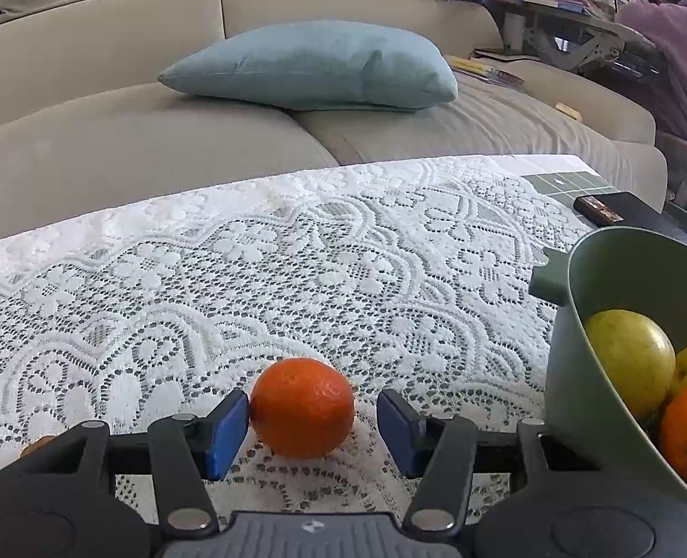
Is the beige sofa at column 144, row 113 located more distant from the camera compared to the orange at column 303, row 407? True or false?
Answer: true
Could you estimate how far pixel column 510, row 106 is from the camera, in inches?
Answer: roughly 28.7 in
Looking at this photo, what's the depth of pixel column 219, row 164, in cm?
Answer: roughly 43.1 cm
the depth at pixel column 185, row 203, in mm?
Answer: roughly 345 mm
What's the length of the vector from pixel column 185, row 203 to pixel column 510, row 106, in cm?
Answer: roughly 67.2 cm
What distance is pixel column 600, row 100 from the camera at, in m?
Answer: roughly 0.870 m
